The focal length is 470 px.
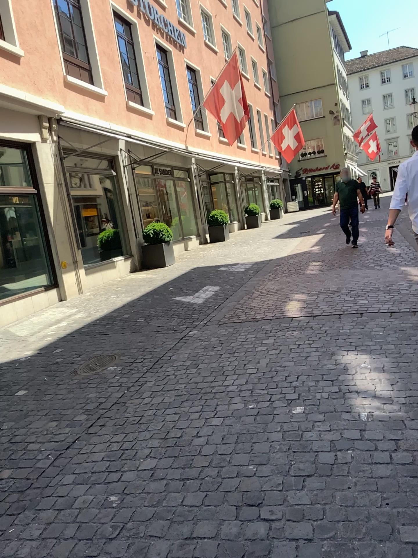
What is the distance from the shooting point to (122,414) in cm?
322

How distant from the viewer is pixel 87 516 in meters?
2.14

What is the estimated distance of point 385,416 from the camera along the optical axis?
2611 mm

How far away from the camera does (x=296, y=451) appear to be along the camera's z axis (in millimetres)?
2367

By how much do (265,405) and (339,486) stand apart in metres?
0.94

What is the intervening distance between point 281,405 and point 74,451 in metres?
1.29

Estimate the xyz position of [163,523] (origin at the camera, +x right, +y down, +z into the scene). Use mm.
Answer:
(-199, 1050, 1993)

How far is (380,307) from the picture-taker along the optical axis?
4.91 m

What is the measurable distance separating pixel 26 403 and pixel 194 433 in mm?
1668

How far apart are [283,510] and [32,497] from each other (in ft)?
4.30

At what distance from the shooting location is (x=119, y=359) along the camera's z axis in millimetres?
4465

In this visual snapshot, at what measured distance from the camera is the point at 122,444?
2771 millimetres

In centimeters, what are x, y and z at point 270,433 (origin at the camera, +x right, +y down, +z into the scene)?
(33, 87, 259)

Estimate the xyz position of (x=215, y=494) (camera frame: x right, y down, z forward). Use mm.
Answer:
(26, 988, 2119)

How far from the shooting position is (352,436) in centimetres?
244

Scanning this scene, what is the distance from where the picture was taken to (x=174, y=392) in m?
3.45
